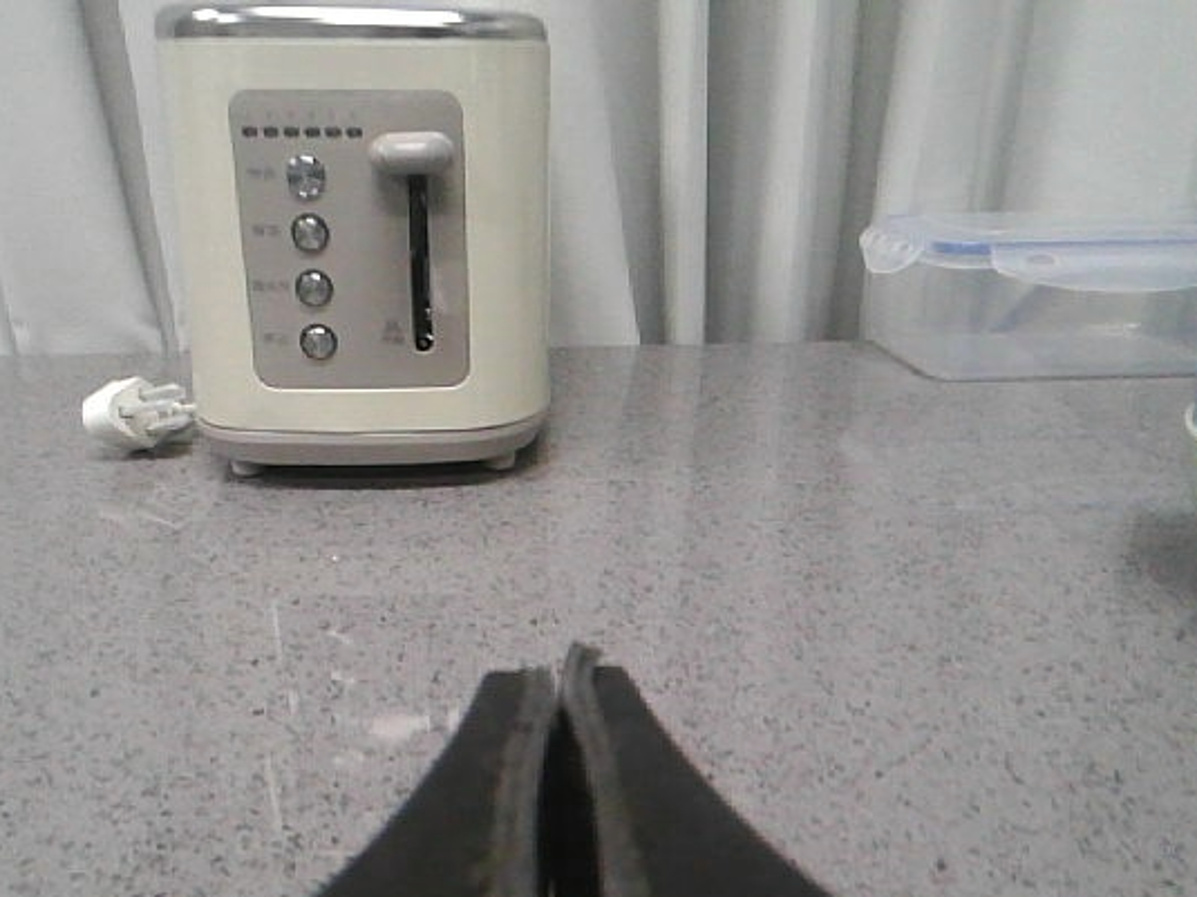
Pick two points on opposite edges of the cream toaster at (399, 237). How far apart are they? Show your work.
Real size ≈ 14.0 cm
Edge pixels: (179, 239), (543, 237)
Size in the image = √((543 - 179)² + (239 - 237)²) = 364 px
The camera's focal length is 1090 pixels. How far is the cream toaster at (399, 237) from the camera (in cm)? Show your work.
Depth = focal length × real size / size in the image = 1090 × 14.0 / 364 = 41.9 cm
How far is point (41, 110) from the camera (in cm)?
62.3
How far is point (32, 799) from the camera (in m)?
0.260
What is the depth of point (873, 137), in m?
0.699
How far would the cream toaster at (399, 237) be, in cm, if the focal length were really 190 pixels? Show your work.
Depth = focal length × real size / size in the image = 190 × 14.0 / 364 = 7.3 cm
